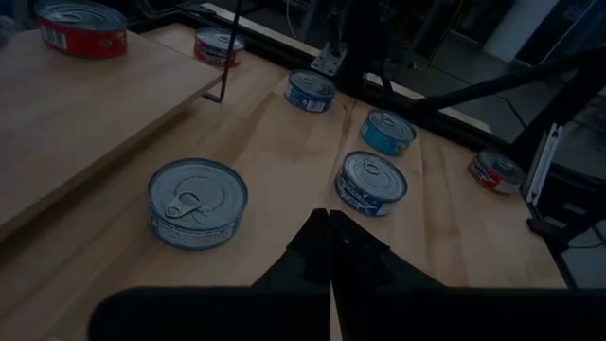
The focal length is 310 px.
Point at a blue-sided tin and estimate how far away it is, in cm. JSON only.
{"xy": [196, 188], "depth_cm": 27.4}
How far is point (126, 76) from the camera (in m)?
0.341
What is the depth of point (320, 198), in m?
0.361
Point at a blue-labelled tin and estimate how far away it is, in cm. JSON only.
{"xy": [371, 186], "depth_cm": 35.7}
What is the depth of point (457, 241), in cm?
38.6
